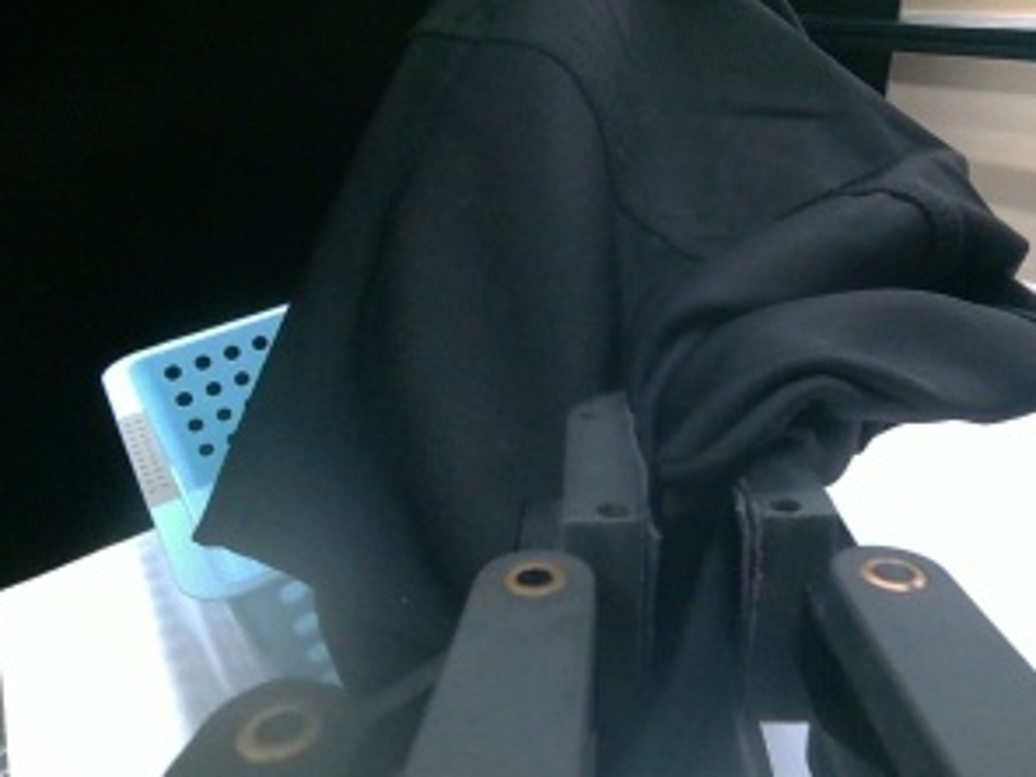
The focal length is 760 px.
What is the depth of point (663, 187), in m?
0.148
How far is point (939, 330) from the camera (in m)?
0.101
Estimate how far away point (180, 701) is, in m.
0.303
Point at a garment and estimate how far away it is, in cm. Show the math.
Position in the image: (652, 215)
Edges: (249, 403), (925, 134)
Span in pixels = √((925 - 249)² + (403 - 134)²) = 728 px
Actual span ≈ 14.8 cm
Depth = focal length × actual span / span in pixels = 760 × 14.8 / 728 = 15.5 cm
